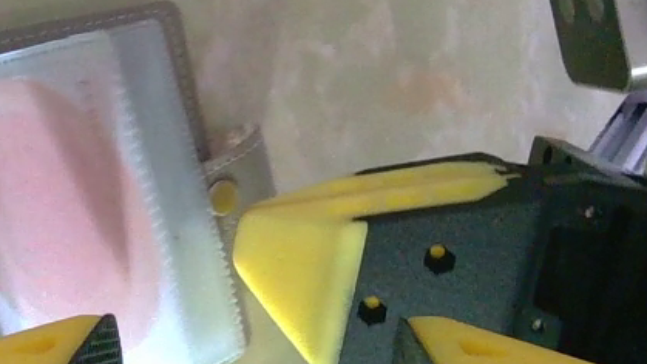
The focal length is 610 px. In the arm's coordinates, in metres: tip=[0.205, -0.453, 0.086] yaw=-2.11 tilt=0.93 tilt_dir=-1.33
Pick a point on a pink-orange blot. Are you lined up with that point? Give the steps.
Pink-orange blot: pixel (50, 196)
Going straight down, the gripper lands at: (78, 263)
Offset right in the image ≈ -0.008 m
Offset up in the image ≈ 0.016 m
Image right, in the arm's axes = (cos(yaw), sin(yaw)) = (cos(-2.11), sin(-2.11)) = (-0.513, -0.858)
Image up, in the arm's axes = (-sin(yaw), cos(yaw)) = (0.858, -0.513)
Move = offset right × image right + offset up × image up = -0.008 × (-0.513, -0.858) + 0.016 × (0.858, -0.513) = (0.018, -0.001) m
New position = tip + move = (0.205, -0.453) + (0.018, -0.001) = (0.223, -0.454) m
Length of the move = √(0.018² + (-0.001)²) = 0.018 m
Lined up (within 0.02 m)? 0.018 < 0.02, so yes
